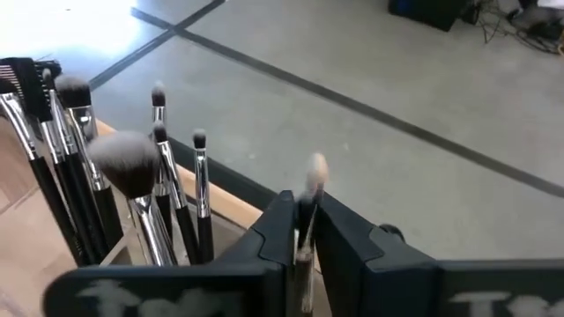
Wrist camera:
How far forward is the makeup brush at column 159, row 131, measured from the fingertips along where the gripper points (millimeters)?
20 millimeters

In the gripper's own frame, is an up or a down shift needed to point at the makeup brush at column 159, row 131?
up

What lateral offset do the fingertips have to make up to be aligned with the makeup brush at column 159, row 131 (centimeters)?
6.1 centimeters to the left

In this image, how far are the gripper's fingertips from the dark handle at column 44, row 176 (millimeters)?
124 millimeters

